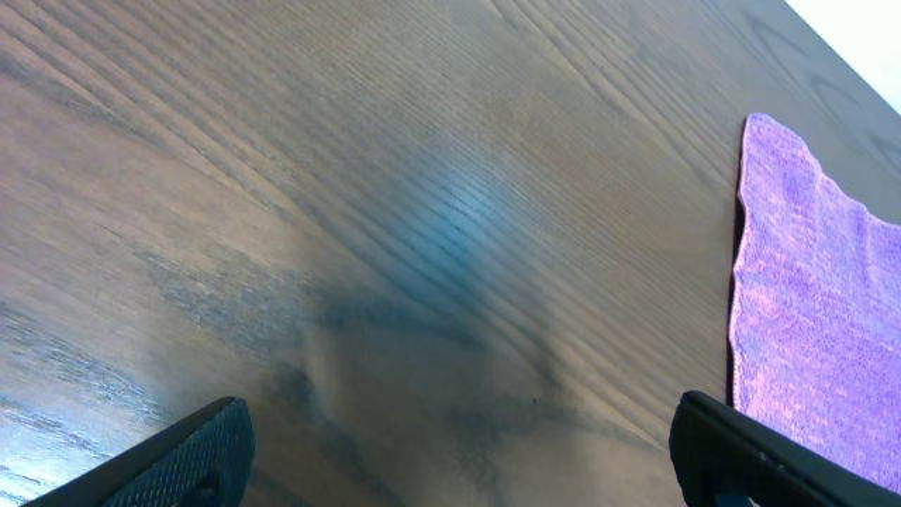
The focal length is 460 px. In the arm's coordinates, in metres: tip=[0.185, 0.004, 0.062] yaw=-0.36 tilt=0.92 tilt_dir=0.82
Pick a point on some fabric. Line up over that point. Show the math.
Fabric: at (814, 323)
Where the gripper would land: (349, 422)
Error right in the picture: about 0.315 m
Error up in the picture: about 0.069 m
Picture right, in the arm's axes = (cos(yaw), sin(yaw)) = (cos(-0.36), sin(-0.36)) = (0.936, -0.352)
Picture up, in the arm's axes = (-sin(yaw), cos(yaw)) = (0.352, 0.936)
Move = error right * picture right + error up * picture up = 0.315 * (0.936, -0.352) + 0.069 * (0.352, 0.936) = (0.319, -0.046) m
New position = tip + move = (0.185, 0.004) + (0.319, -0.046) = (0.504, -0.042) m
Distance to move = sqrt(0.319^2 + (-0.046)^2) = 0.322 m
Lined up before moving (within 0.02 m)? 0.322 >= 0.02, so no
